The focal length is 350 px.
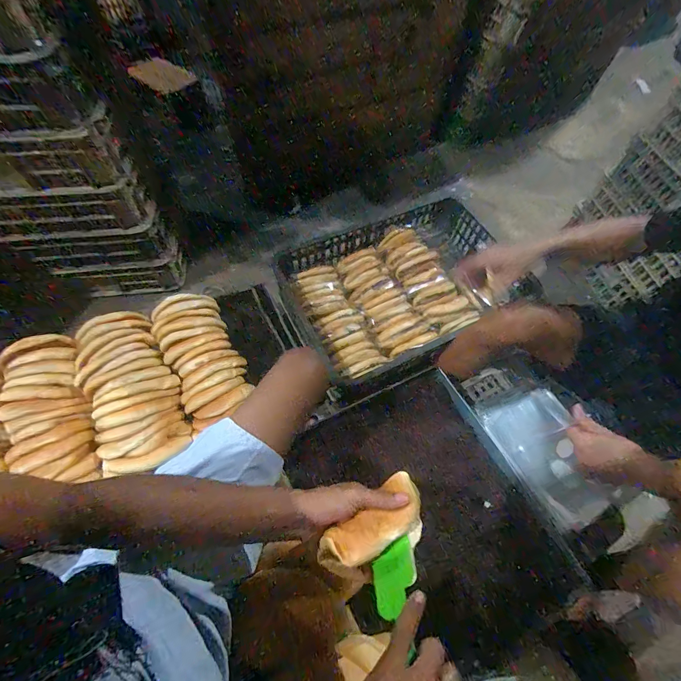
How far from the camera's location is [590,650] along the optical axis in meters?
0.660

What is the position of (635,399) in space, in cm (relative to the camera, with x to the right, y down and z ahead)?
(59.6, 11.9, 70.6)

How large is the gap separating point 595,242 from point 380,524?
2.291 ft

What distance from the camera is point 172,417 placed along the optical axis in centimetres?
78.7

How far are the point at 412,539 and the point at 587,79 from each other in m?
1.775

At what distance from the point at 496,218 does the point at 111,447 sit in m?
1.717

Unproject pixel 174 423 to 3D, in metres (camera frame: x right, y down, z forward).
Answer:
(-0.372, 0.186, 0.782)

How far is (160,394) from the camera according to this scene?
80.6 centimetres

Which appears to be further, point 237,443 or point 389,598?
point 237,443

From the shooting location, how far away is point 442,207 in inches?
42.60

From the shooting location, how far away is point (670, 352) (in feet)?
2.247

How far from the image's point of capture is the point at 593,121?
5.576ft

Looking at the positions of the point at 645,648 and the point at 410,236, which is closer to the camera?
the point at 645,648

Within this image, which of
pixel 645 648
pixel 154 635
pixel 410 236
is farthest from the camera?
pixel 410 236

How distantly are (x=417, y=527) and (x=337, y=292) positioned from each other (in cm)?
68.5

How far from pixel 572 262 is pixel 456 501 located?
55.2 cm

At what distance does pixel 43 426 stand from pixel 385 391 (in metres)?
0.723

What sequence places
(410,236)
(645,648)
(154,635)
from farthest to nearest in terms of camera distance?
(410,236)
(645,648)
(154,635)

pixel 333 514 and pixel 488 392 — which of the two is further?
pixel 488 392

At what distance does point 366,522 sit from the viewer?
41.1cm

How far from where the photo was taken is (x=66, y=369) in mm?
782

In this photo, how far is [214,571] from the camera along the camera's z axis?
42.6 centimetres

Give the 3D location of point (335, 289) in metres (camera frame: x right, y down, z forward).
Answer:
(-0.013, -0.148, 1.007)
